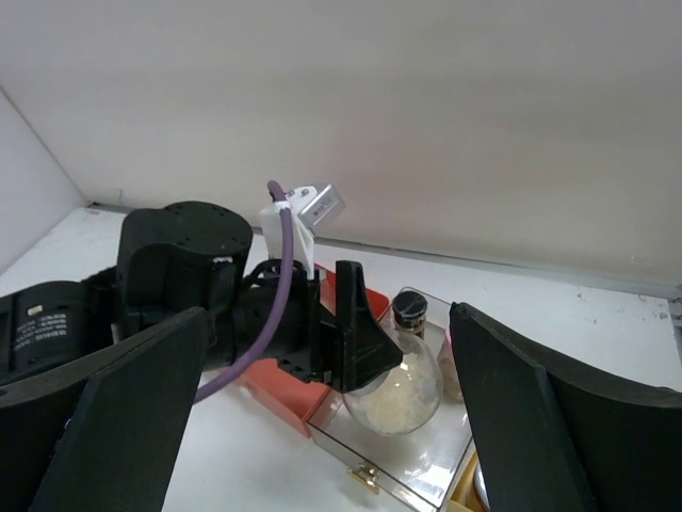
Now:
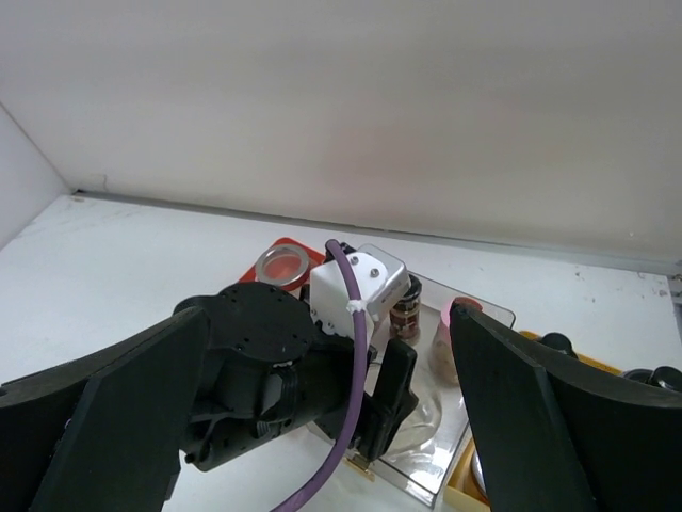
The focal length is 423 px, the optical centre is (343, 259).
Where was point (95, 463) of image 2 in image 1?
on the gripper
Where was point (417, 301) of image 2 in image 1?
[422, 318]
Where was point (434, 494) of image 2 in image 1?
[437, 508]
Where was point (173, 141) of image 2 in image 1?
[189, 158]
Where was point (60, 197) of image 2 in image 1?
[76, 209]
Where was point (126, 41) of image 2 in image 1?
[149, 64]
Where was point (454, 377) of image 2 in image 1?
[458, 393]
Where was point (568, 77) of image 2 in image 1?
[570, 107]
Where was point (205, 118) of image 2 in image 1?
[221, 138]
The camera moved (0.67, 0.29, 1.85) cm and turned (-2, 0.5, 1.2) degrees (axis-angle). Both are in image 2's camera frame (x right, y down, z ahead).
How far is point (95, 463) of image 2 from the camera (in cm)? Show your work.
Same point in image 1: it moves with the camera, so can't triangulate
Estimated depth ≈ 8.2 cm
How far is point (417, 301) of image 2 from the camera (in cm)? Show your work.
Same point in image 1: (422, 318)
Lens distortion: small
With the camera's turn undone = (422, 318) rotated by (2, -0.5, -1.2) degrees = (419, 301)
Shift in x = 419 − 417 = 2 px, too small to triangulate
Estimated depth ≈ 48.0 cm
